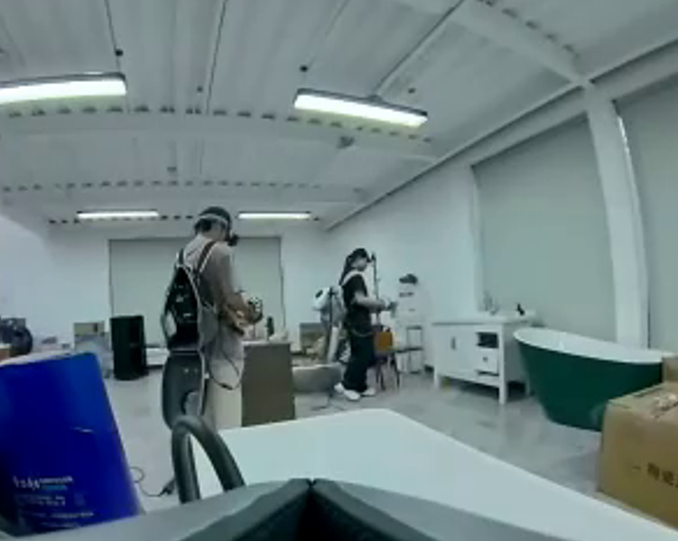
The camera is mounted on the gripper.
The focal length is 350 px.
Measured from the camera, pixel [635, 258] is 2.331 m away.
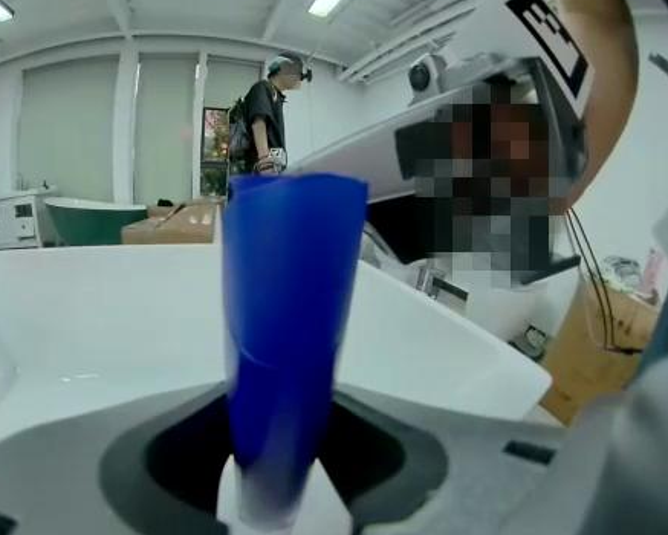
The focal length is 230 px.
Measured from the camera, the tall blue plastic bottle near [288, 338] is 0.070 m away.
